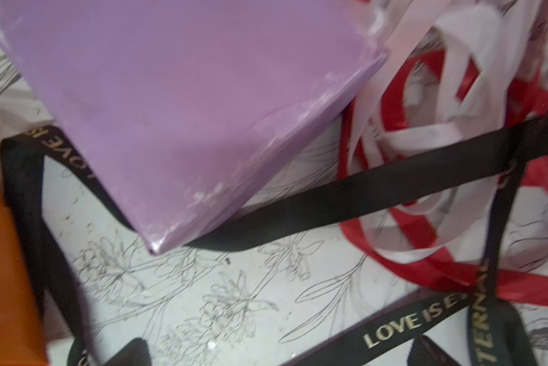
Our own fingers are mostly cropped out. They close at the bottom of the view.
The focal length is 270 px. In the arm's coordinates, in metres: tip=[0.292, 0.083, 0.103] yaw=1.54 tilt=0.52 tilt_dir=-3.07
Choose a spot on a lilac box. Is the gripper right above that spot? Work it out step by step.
Lilac box: at (173, 91)
Where the gripper would land: (287, 285)
Error right in the picture ≈ -0.047 m
Error up in the picture ≈ 0.095 m
Picture right, in the arm's axes = (cos(yaw), sin(yaw)) = (cos(1.54), sin(1.54)) = (0.031, 1.000)
Picture up, in the arm's axes = (-sin(yaw), cos(yaw)) = (-1.000, 0.031)
Move = error right · picture right + error up · picture up = -0.047 · (0.031, 1.000) + 0.095 · (-1.000, 0.031) = (-0.096, -0.044) m
Target = tip + move = (0.292, 0.083) + (-0.096, -0.044) = (0.196, 0.039) m
Distance to move = √((-0.096)² + (-0.044)²) = 0.106 m
Lined up (within 0.02 m)? 0.106 ≥ 0.02, so no
